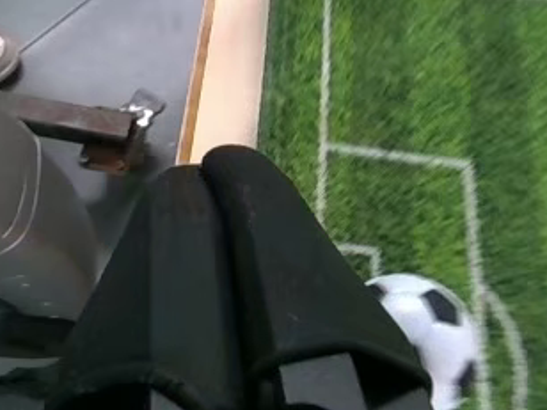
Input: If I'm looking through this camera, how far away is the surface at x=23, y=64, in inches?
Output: Its depth is about 34.7 inches.
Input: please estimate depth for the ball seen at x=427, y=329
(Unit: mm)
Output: I'd say 128 millimetres.
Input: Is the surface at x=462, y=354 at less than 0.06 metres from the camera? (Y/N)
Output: N
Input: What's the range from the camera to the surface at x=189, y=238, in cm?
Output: Maybe 7.4 centimetres.
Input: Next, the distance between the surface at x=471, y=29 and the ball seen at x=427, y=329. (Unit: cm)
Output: My estimate is 8.2 centimetres.
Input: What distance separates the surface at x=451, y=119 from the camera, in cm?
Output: Maybe 16.4 centimetres.
